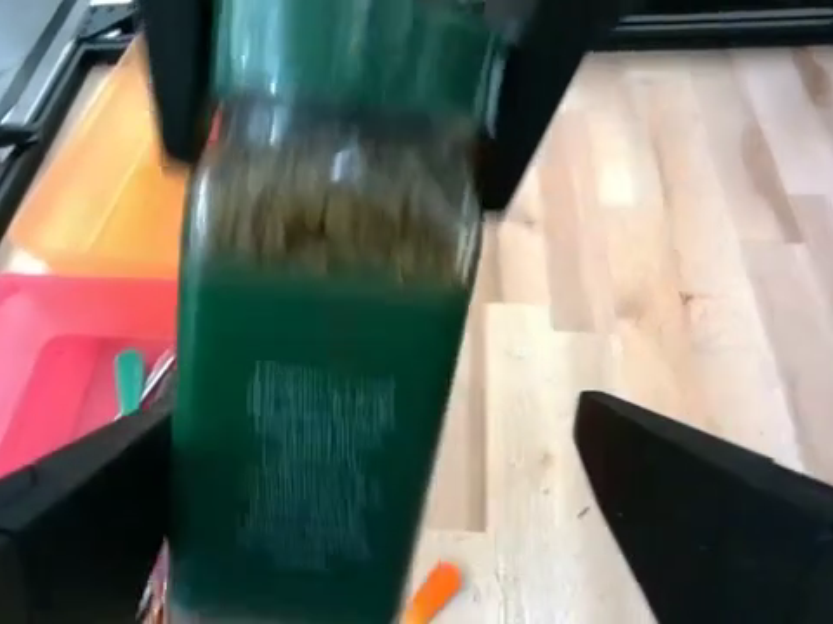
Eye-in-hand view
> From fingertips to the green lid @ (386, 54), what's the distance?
6.5cm
